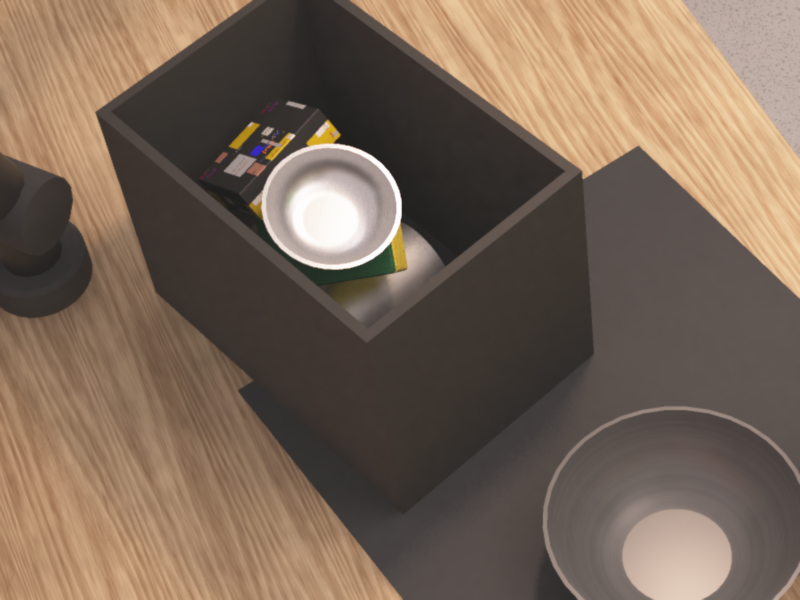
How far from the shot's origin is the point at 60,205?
1.673 m

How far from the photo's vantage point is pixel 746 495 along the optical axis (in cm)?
153.7

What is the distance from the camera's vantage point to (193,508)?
5.267 ft

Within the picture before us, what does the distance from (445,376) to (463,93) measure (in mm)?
203

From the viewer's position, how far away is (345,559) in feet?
5.133

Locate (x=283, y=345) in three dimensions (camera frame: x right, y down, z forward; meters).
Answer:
(-0.085, 0.033, 1.550)

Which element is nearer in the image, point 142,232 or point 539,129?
point 142,232

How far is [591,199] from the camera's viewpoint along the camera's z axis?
5.702 feet

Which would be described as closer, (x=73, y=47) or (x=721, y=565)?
(x=721, y=565)

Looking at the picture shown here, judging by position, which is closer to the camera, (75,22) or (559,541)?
(559,541)

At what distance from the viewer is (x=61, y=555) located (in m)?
1.594

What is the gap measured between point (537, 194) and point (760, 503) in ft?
0.919

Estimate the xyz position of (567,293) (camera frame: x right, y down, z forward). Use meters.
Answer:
(0.122, -0.005, 1.560)

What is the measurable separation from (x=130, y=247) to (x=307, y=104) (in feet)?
0.635

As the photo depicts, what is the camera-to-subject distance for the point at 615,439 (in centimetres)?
154.6

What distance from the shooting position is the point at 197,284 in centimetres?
162.4

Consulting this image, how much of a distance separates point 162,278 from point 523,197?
1.034 ft
